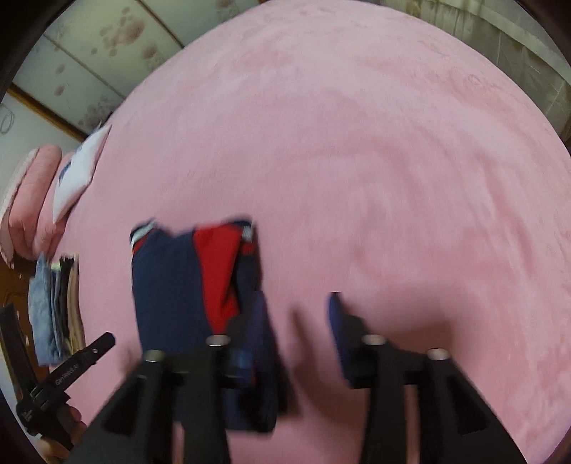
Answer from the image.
Which is further into the scene, the spot at (353, 331) or the spot at (232, 212)? -> spot at (232, 212)
Which is further into the scene, the spot at (230, 346) or the spot at (228, 234)? -> spot at (228, 234)
Can you tell how far the spot at (373, 371) is from the camera in cm? Number only. -> 7
distance from camera to the spot at (193, 371) in cm? Number only. -> 6
Estimate the distance between the camera and the spot at (159, 366). Use cm. Number only. -> 6
Kindly provide the distance between the spot at (230, 346) and the spot at (232, 212). Use cm. Number only. -> 18
Please estimate how far the spot at (373, 371) lies from the spot at (159, 366). Use cm. Number only. -> 8
